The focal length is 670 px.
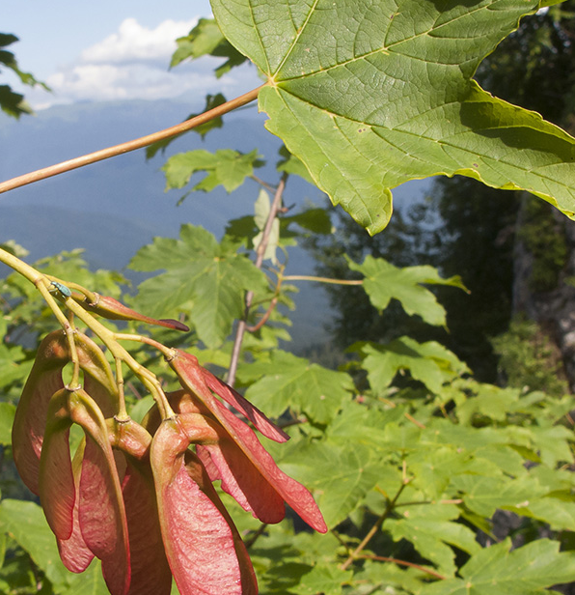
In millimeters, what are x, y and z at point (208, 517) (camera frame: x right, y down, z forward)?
(-48, 133, 424)

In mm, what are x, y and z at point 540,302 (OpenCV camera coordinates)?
(2878, 47, 7628)

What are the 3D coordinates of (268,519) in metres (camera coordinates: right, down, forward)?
(-0.01, 0.14, 0.46)

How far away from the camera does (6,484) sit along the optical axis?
2772 millimetres

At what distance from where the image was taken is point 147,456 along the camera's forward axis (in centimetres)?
43

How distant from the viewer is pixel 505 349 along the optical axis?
741 centimetres

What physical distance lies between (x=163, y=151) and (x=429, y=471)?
1.51 m

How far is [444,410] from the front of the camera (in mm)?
2181

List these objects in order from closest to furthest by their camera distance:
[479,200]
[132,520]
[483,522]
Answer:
1. [132,520]
2. [483,522]
3. [479,200]

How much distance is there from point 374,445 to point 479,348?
30.0 ft

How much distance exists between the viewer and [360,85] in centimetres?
53

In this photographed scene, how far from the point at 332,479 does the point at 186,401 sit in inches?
37.2

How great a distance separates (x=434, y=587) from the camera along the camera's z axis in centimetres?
131

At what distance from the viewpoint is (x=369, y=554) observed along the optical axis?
60.0 inches

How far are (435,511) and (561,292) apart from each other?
6.59m

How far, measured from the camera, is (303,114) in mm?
542

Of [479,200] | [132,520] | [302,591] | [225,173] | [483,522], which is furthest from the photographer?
[479,200]

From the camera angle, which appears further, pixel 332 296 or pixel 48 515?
pixel 332 296

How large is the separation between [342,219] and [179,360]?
12408 mm

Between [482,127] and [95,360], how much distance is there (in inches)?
12.1

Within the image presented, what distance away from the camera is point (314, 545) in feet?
5.03

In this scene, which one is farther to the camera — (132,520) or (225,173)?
(225,173)
